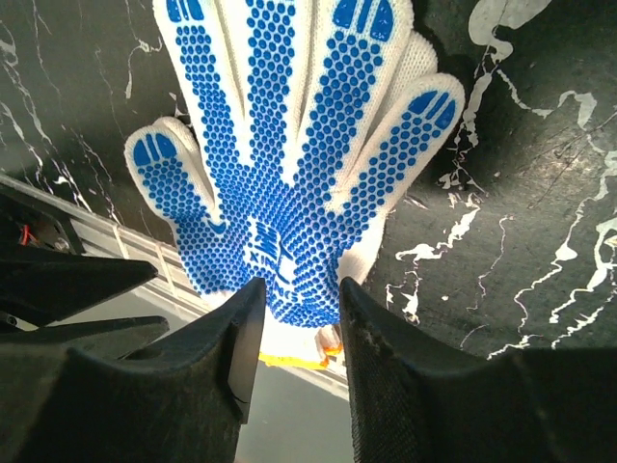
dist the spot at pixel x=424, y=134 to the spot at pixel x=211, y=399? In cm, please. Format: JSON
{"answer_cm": 10.7}
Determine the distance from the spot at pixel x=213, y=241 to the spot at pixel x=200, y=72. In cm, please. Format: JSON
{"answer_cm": 8.9}
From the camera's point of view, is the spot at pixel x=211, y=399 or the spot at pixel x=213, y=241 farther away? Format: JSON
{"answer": "spot at pixel x=213, y=241"}
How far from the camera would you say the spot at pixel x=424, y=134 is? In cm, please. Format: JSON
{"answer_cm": 13.1}
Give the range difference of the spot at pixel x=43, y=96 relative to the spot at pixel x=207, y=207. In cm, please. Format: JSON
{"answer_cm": 4.4}
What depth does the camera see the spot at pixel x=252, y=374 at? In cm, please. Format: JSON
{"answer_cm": 11.6}
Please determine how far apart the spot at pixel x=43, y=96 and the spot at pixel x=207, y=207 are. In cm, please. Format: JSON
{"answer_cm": 15.2}
